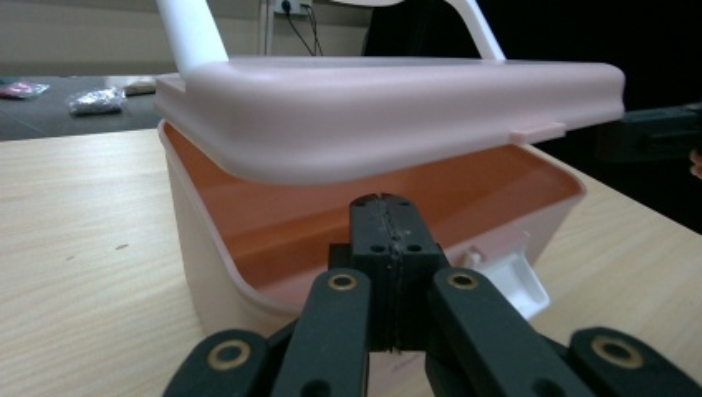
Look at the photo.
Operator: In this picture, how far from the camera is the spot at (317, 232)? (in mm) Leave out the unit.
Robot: 331
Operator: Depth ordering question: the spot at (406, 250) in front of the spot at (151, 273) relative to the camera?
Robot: Yes.
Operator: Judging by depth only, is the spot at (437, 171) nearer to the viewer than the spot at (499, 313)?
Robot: No.
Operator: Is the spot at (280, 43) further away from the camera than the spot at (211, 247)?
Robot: Yes.
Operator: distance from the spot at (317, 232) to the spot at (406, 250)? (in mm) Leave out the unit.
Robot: 256
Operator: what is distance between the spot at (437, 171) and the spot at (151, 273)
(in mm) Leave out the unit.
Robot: 244
